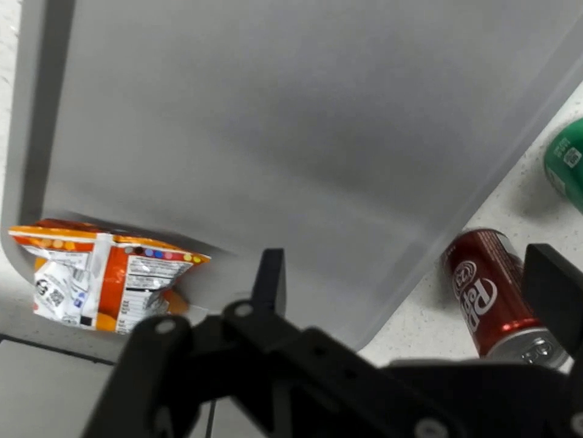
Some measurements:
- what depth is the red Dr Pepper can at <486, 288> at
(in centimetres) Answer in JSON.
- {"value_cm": 29.8}
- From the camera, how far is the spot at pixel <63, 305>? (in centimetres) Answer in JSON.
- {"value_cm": 31.5}
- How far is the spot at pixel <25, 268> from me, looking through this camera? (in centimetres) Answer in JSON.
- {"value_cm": 34.5}
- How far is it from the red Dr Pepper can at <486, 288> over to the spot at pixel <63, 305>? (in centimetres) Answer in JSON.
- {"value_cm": 29.0}
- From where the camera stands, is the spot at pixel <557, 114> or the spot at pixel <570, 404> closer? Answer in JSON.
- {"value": "spot at pixel <570, 404>"}
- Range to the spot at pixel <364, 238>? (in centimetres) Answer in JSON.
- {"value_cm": 35.0}
